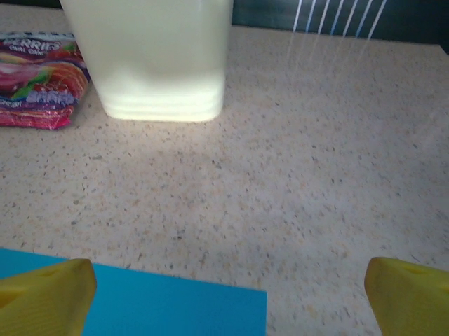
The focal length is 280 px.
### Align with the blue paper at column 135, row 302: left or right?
left

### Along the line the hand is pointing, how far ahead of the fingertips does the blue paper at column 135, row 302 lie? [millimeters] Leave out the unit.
40

